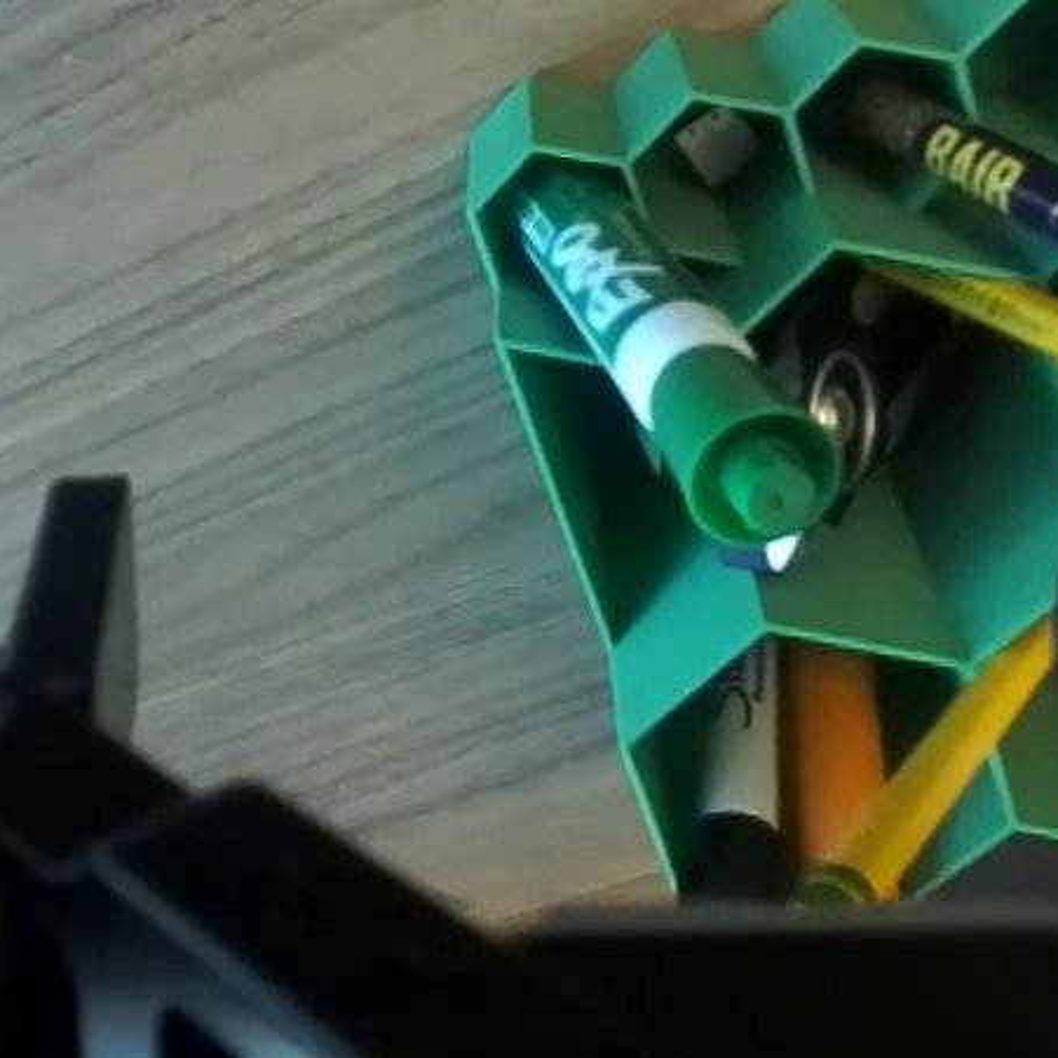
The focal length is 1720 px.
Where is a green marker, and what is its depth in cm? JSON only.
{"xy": [751, 458], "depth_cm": 19.5}
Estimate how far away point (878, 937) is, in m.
0.10
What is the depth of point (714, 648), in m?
0.25
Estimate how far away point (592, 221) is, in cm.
25.5
